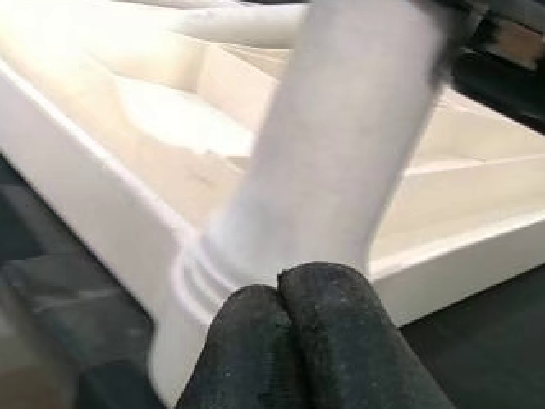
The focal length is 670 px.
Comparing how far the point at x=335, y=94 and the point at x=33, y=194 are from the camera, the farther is the point at x=33, y=194.
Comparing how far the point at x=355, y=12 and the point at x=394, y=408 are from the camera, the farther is the point at x=355, y=12.
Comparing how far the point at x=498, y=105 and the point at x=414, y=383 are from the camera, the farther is the point at x=498, y=105.
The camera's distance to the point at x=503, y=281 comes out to 13 inches.
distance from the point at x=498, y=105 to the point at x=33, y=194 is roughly 7 inches
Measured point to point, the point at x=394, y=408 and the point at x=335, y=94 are 4 inches apart.
